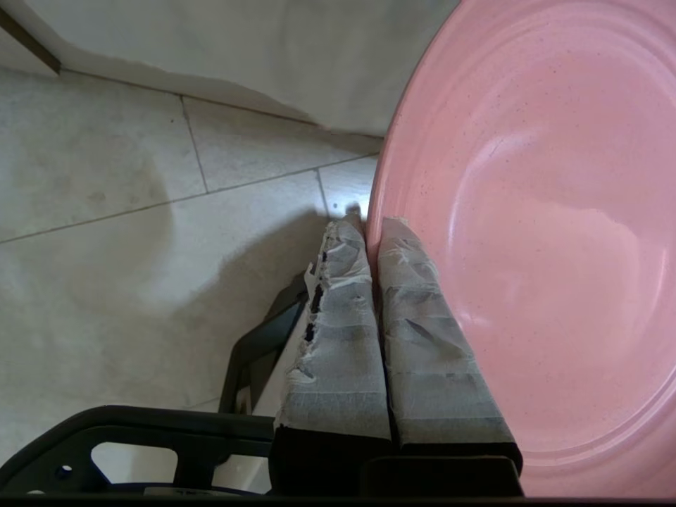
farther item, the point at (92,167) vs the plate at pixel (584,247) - The point at (92,167)
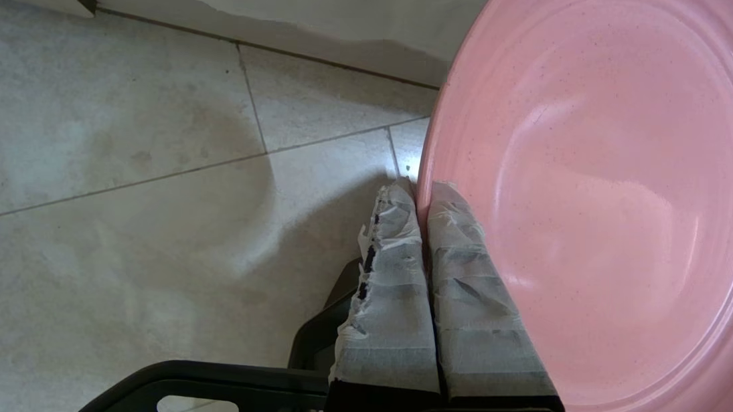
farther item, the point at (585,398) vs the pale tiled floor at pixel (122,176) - The pale tiled floor at pixel (122,176)
